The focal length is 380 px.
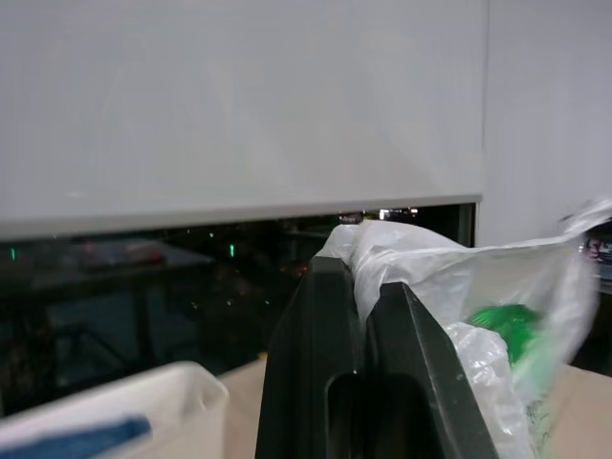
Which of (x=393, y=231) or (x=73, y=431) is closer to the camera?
(x=393, y=231)

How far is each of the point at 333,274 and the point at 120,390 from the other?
0.431 meters

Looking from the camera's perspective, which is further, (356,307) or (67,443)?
(67,443)

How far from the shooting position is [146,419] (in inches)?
16.04

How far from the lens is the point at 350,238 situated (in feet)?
0.310

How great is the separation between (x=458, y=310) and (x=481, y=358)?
0.016 meters

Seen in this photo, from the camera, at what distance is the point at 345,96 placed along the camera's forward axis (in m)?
0.844

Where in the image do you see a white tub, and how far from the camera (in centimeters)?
[124,410], 41.2 centimeters

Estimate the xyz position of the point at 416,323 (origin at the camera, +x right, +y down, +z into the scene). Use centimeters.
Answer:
(2.0, 1.7, 6.8)

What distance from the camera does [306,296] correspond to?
0.242 ft

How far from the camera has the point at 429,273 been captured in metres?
0.095

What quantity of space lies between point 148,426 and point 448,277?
39.9 centimetres

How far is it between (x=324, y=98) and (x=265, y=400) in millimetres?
820

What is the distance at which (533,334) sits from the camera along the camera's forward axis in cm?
12.1

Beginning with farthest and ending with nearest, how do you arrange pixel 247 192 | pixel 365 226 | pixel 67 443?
pixel 247 192 > pixel 67 443 > pixel 365 226

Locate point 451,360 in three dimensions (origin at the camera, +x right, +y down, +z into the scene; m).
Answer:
(0.025, 0.022, 0.064)

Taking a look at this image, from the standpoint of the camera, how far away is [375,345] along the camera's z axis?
6.7 centimetres

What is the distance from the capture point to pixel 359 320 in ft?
0.237
